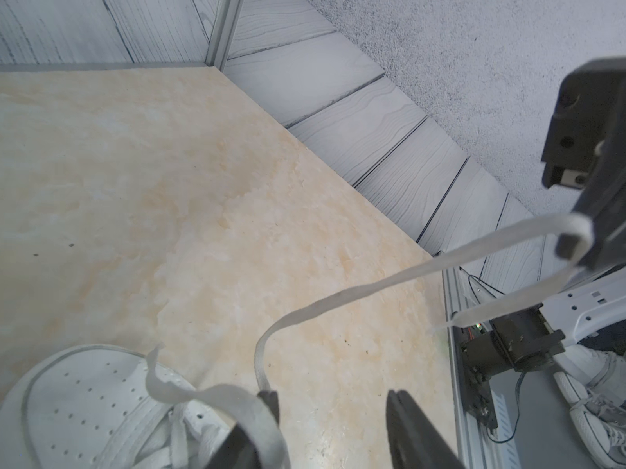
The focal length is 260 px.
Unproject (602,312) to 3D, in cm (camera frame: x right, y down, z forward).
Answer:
(38.9, 9.8, 32.8)

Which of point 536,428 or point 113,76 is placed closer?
point 113,76

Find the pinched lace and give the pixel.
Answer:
(388, 280)

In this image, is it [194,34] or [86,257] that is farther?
[194,34]

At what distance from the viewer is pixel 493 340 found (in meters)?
0.419

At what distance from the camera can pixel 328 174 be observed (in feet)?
2.001

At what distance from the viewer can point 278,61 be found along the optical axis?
0.614m

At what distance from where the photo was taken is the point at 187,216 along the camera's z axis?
12.83 inches

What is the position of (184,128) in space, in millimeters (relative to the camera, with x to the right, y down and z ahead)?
(-198, -152, 424)

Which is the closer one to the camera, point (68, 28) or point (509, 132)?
point (68, 28)

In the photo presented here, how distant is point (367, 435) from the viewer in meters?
0.276

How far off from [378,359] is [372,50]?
580 mm

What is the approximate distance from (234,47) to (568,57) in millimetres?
669

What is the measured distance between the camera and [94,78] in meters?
0.387

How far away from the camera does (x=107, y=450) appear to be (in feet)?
0.443

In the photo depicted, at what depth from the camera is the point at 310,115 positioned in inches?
25.39

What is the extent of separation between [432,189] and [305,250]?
418 millimetres

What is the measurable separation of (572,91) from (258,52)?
0.634 m
